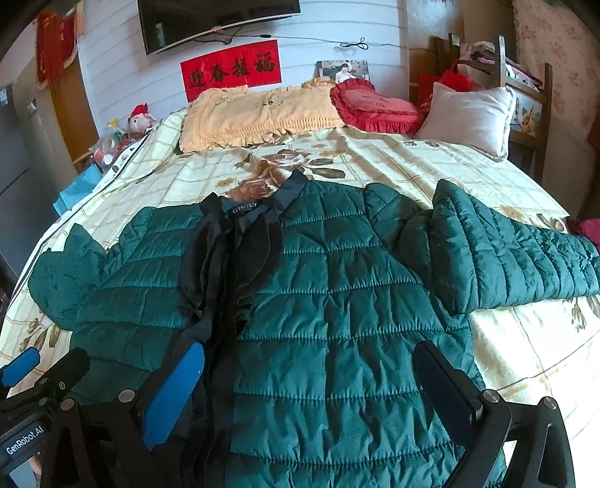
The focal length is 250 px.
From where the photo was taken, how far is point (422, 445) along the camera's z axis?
0.109 m

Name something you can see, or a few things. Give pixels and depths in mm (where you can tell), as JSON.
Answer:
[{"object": "wooden chair", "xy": [523, 87]}, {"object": "white pillow", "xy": [467, 119], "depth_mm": 626}, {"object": "bed", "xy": [535, 348]}, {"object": "red heart cushion", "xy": [378, 107], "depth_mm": 829}]

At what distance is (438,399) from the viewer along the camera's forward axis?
0.069 meters

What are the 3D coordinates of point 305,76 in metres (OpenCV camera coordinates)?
(0.024, -0.845, 1.035)

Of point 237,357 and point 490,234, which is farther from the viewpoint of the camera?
point 490,234

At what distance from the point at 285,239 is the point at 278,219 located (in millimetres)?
38

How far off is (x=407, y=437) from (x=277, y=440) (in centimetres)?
8.8

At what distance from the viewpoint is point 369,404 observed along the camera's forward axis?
0.463 feet

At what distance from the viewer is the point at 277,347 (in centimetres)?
18.4

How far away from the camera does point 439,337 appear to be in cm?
16.9

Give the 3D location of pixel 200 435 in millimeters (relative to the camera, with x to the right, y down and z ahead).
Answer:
(-74, 135, 129)

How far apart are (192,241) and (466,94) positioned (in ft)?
3.386

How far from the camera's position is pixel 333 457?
11.3cm

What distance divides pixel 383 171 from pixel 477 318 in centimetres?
33.2

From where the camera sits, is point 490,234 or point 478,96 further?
point 478,96

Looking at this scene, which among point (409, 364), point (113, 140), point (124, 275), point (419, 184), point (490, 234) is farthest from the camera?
point (113, 140)

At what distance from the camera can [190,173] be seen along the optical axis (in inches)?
22.78

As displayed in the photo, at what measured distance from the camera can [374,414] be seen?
0.134m
